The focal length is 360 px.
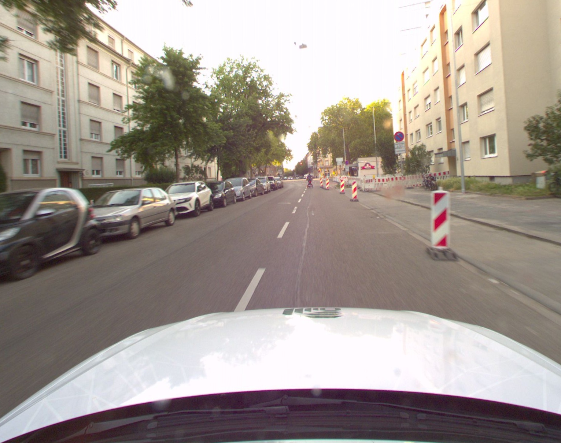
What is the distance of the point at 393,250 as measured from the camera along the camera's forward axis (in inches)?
273

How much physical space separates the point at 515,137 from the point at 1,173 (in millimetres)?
24035

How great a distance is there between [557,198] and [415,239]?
907cm

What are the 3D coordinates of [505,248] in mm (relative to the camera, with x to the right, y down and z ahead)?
(4201, 501, 6432)

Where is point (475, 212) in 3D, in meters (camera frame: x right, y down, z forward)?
(6.36, -0.29, 11.18)

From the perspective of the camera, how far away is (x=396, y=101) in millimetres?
50717

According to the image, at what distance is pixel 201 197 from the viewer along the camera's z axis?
1635 cm

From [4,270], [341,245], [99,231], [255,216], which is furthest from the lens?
[255,216]

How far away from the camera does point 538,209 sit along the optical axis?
1053 cm

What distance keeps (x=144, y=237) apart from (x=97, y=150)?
78.9 ft

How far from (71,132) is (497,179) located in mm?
30116

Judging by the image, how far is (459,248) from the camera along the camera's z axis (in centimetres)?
684

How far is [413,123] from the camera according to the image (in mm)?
40687

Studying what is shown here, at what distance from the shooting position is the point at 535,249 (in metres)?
6.20

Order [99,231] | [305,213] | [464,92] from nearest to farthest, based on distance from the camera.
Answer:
[99,231]
[305,213]
[464,92]

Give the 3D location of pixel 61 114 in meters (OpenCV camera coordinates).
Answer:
(-16.11, -7.89, 26.77)

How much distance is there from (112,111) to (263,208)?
23.0 meters

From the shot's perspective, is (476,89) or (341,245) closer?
(341,245)

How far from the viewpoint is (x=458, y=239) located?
7518mm

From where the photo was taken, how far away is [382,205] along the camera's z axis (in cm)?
1622

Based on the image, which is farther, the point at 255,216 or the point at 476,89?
the point at 476,89

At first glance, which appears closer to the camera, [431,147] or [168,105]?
[168,105]

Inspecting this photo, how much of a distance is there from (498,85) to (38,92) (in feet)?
95.3
